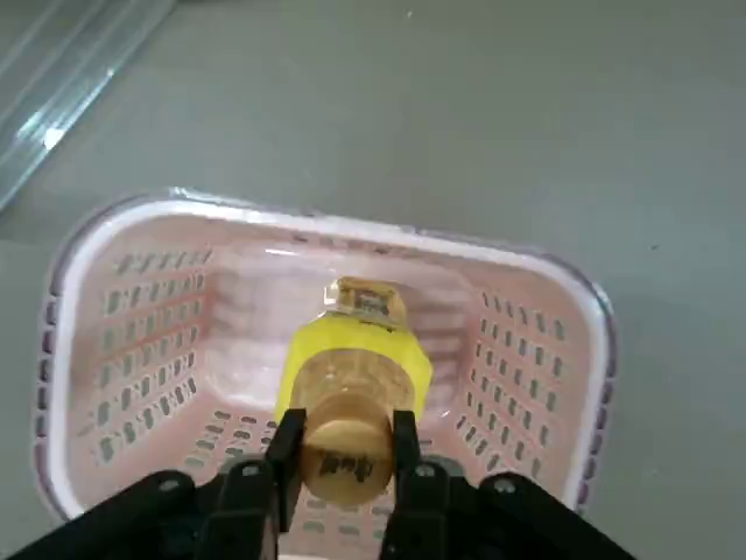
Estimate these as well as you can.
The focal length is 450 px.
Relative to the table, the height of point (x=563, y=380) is 153 millimeters.
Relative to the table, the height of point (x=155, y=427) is 94 millimeters.
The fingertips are 254 millimeters off the table.
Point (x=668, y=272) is 0 millimeters above the table.
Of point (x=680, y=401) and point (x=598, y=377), point (x=680, y=401) is lower.
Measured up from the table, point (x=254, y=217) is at 170 millimeters.
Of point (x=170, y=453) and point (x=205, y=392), point (x=205, y=392) is lower.
